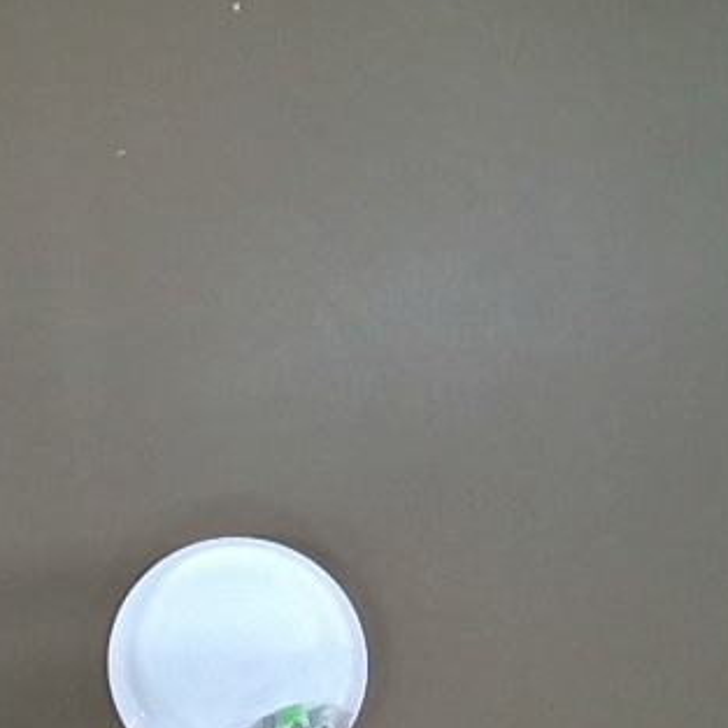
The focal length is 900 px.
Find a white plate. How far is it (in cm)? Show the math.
Location: (233, 631)
Edges: (110, 664), (366, 664)
Size in the image = 366 - 110 = 256 px
Physical size ≈ 18.3 cm
Distance = focal length * physical size / size in the image = 900 * 18.3 / 256 = 64.3 cm
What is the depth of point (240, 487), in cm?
64.7
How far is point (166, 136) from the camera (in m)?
0.63
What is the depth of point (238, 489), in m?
0.65
